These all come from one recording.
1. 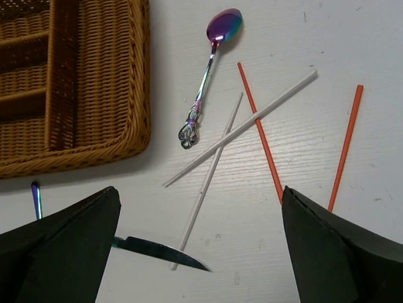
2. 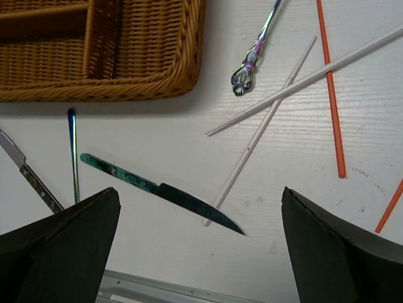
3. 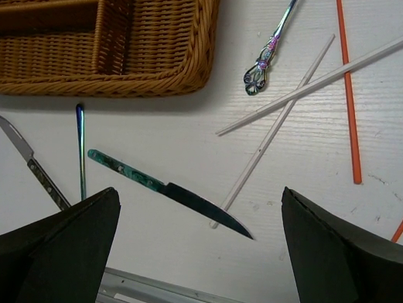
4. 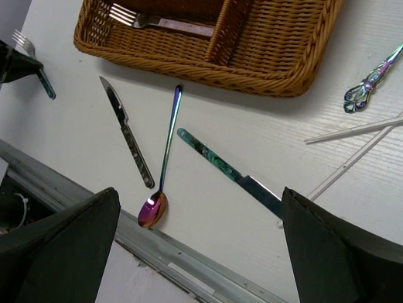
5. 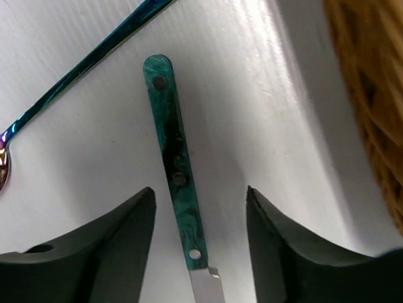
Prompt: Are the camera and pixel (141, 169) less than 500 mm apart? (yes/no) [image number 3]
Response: yes

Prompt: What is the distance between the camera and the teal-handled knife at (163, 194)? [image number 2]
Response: about 356 mm

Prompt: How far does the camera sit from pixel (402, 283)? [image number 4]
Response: about 54 mm

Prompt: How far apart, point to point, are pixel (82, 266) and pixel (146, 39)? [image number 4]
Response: about 447 mm

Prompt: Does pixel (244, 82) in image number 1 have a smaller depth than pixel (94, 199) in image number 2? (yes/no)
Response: no

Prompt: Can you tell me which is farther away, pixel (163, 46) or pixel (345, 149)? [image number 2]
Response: pixel (163, 46)

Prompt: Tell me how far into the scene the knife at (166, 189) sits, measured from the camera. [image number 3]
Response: about 349 mm

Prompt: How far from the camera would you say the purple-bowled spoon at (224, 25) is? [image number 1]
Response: about 396 mm

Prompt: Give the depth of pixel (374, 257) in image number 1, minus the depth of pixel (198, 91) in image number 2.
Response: -290 mm

